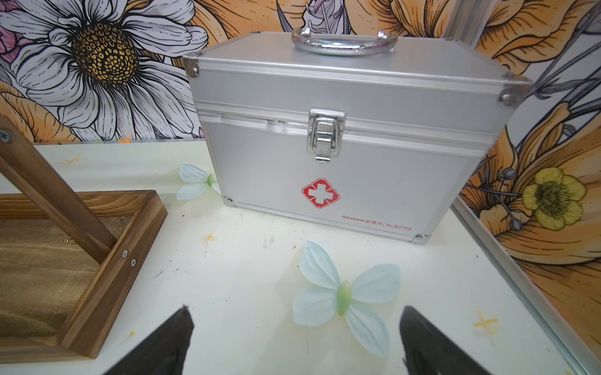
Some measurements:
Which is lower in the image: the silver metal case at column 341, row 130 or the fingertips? The fingertips.
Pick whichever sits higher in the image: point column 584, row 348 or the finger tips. The finger tips.
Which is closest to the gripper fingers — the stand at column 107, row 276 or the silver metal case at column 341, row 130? The silver metal case.
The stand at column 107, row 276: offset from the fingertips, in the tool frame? Left: 16.2 cm, then down: 4.9 cm, then forward: 6.8 cm.
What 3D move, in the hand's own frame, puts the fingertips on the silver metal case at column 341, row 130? Right: 3.8 cm, then up: 5.5 cm, then forward: 11.8 cm.
